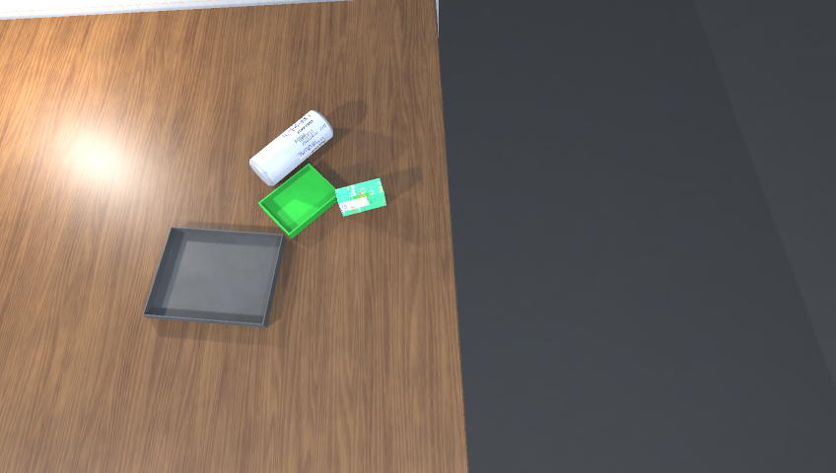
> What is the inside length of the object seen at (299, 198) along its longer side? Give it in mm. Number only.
97
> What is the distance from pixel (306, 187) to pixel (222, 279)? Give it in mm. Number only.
188
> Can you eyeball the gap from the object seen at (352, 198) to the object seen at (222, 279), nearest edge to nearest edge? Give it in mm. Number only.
93
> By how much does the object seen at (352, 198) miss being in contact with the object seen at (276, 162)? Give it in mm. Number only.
90
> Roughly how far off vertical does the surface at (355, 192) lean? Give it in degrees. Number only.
89
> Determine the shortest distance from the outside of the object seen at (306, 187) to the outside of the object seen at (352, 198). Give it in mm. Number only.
6
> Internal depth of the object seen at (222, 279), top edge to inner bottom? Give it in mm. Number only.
15
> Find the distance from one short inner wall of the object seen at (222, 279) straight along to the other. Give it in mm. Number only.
171
